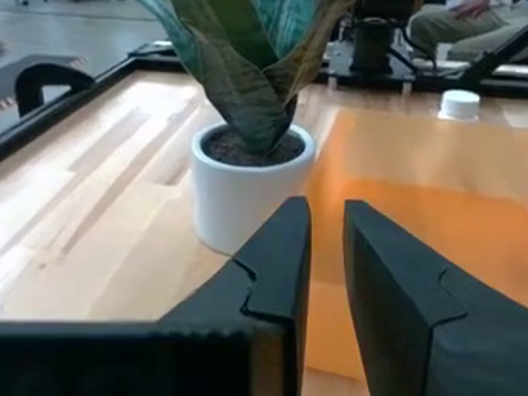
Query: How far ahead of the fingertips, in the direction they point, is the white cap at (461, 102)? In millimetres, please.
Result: Approx. 379 mm.
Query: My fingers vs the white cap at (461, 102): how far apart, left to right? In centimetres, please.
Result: 16.2 cm to the right.
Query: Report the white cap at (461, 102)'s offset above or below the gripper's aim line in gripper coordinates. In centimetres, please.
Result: 7.7 cm down.
